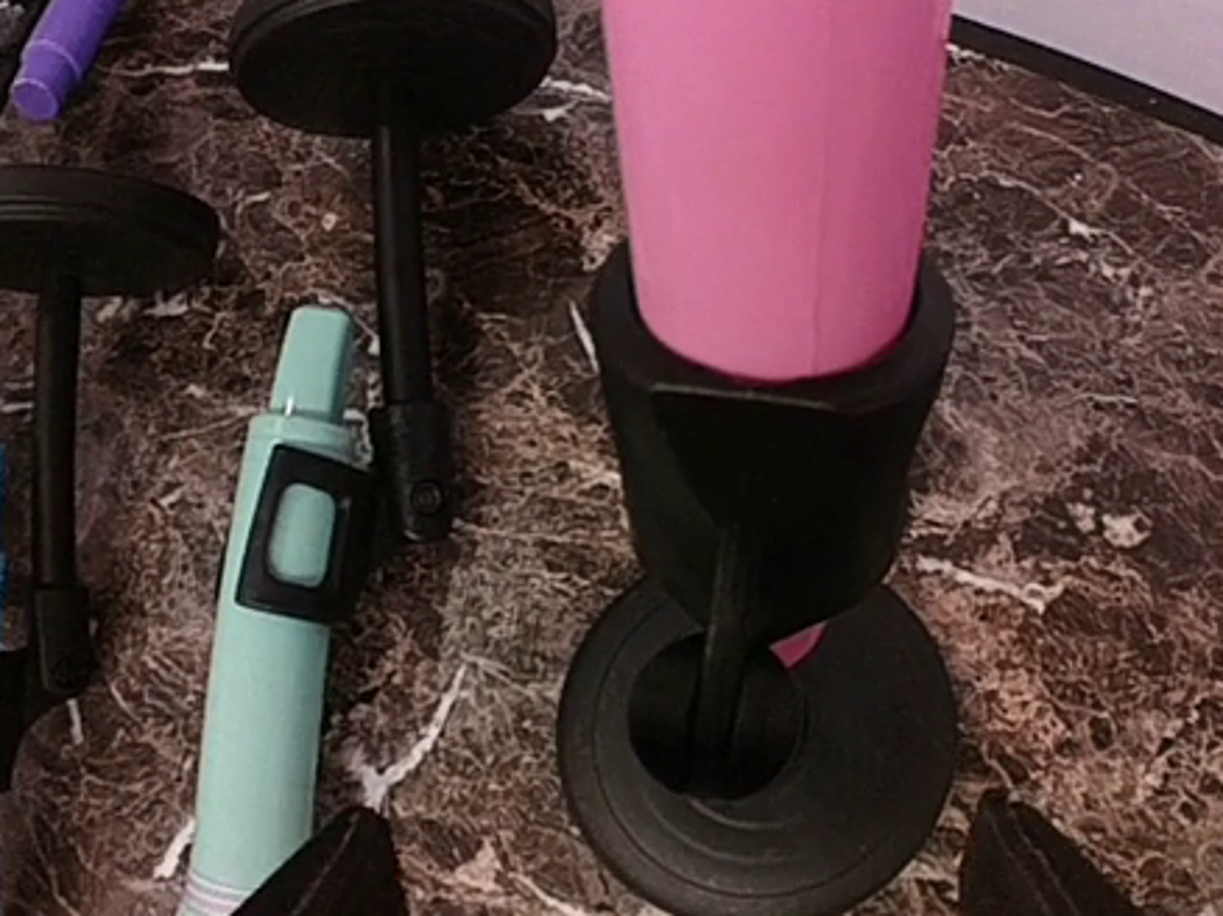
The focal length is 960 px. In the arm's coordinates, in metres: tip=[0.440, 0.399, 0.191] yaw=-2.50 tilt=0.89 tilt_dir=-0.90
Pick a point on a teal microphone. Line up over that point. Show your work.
Teal microphone: at (305, 504)
Going straight down, the gripper lands at: (706, 824)
Error right in the image ~ -0.107 m
Error up in the image ~ 0.080 m
Image right, in the arm's axes = (cos(yaw), sin(yaw)) = (cos(-2.50), sin(-2.50)) = (-0.801, -0.598)
Image up, in the arm's axes = (-sin(yaw), cos(yaw)) = (0.598, -0.801)
Move = error right * image right + error up * image up = -0.107 * (-0.801, -0.598) + 0.080 * (0.598, -0.801) = (0.134, 0.000) m
Goal = tip + move = (0.440, 0.399) + (0.134, 0.000) = (0.574, 0.399) m
Length of the move = sqrt(0.134**2 + 0.000**2) = 0.134 m
Lined up before the move (within 0.02 m)? 0.134 >= 0.02, so no
